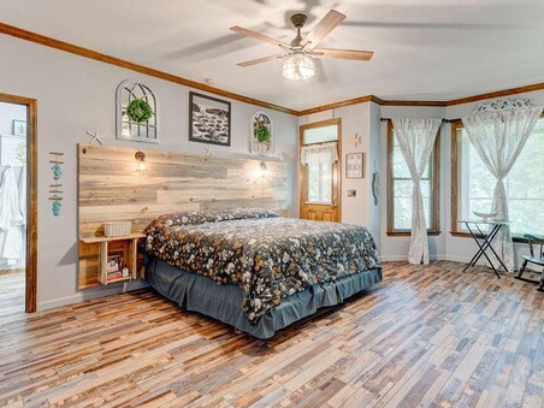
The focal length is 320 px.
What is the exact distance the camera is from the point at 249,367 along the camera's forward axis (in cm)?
225

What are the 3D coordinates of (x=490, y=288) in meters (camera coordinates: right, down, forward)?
(2.61, 1.00, 3.78)

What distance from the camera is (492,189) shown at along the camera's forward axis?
186 inches

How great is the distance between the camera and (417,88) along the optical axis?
4.54m

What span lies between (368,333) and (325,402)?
97cm

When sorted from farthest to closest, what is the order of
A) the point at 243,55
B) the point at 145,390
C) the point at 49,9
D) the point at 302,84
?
the point at 302,84
the point at 243,55
the point at 49,9
the point at 145,390

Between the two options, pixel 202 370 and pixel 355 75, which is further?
pixel 355 75

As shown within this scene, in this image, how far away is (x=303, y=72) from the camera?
8.75 feet

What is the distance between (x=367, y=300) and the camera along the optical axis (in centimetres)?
346

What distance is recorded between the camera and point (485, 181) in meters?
4.81

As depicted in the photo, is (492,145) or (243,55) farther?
(492,145)

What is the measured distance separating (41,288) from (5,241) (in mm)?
1981

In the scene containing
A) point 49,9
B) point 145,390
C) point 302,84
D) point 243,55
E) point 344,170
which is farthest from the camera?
point 344,170

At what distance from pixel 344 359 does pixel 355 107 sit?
3.96 m

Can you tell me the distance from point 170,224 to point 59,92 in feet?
5.72

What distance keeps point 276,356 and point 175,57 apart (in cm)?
317

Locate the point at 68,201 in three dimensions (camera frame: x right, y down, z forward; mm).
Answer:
(-2104, -30, 3429)

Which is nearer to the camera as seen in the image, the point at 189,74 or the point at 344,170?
the point at 189,74

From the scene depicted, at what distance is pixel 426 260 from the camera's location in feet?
16.3

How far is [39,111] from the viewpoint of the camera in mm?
3211

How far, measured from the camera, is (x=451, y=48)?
3226mm

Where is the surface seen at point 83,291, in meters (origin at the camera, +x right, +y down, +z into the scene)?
(-2.00, 0.93, 3.55)

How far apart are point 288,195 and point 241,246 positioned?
3.12 m
